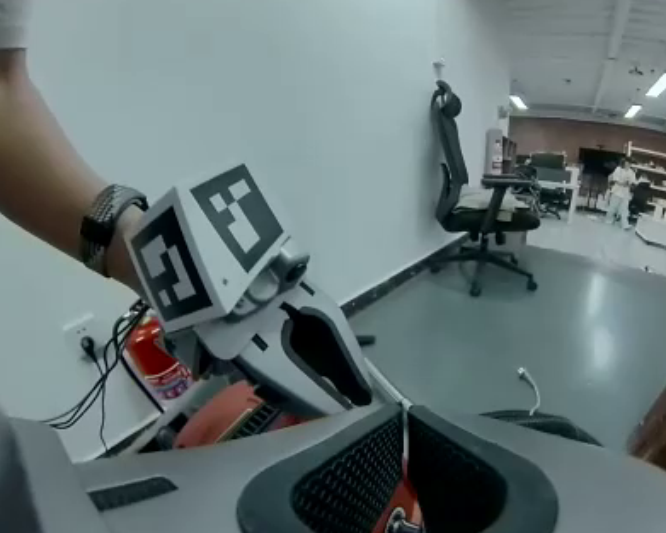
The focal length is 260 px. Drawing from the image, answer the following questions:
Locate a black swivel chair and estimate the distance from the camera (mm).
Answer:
(476, 217), 1173 mm

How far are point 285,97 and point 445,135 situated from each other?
0.948 meters

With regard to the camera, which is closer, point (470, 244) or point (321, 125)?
point (321, 125)

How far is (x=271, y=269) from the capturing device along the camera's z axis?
0.175 meters

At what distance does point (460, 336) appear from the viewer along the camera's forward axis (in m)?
0.961

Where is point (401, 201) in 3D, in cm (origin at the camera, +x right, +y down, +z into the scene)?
(34.2, -34.0, 128.8)

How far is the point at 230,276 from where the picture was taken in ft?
0.430

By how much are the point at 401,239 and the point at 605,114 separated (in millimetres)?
6446

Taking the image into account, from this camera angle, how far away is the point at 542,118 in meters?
4.160

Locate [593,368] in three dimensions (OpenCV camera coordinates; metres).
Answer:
(0.948, 0.393, 0.604)

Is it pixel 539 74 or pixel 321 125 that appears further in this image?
pixel 539 74

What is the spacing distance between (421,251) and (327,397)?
1.489m

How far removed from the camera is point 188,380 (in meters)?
0.620

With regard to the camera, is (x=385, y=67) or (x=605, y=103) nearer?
(x=385, y=67)

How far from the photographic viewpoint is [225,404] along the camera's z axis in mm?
305

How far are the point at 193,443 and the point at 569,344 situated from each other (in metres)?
1.248

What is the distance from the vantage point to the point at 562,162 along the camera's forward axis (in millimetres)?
3159

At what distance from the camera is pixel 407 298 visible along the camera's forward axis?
4.269 feet
